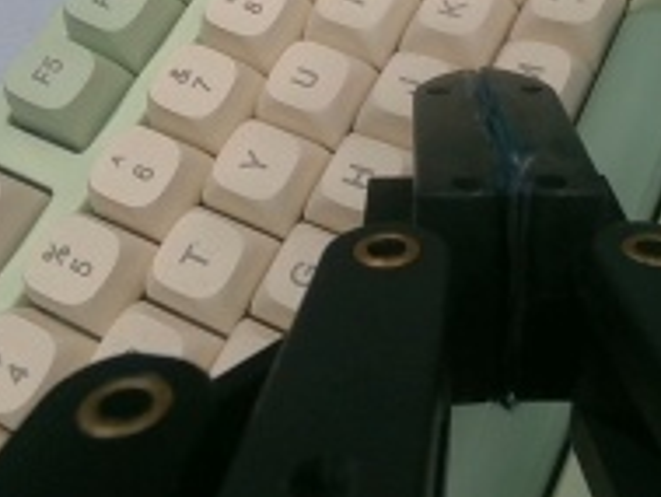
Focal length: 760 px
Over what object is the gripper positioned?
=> A computer keyboard
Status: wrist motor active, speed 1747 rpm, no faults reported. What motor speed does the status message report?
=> 1747 rpm
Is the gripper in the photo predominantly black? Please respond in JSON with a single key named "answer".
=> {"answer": "yes"}
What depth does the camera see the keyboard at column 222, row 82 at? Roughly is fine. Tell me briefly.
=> The keyboard at column 222, row 82 sits about 6 inches away.
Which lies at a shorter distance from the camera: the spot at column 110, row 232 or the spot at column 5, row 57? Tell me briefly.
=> The closer one is the spot at column 110, row 232.
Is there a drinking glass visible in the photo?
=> No, there is not.
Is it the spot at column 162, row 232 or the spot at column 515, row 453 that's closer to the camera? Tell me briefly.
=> the spot at column 515, row 453
